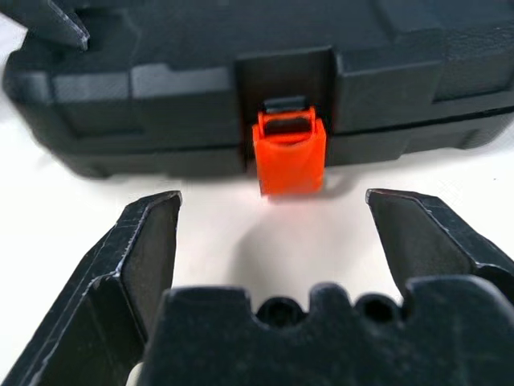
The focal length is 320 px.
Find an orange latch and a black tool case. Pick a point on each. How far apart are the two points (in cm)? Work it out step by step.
Orange latch: at (290, 140), depth ≈ 12.3 cm
Black tool case: at (169, 88), depth ≈ 12.0 cm
Difference in the image plane ≈ 5.0 cm
Depth difference = 12.3 - 12.0 = 0.3 cm
Distance = √(difference in the image plane² + depth difference²) = √(5.0² + 0.3²) = 5.0 cm
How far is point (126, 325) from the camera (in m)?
0.062
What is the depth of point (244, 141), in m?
0.140
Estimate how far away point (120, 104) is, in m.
0.125
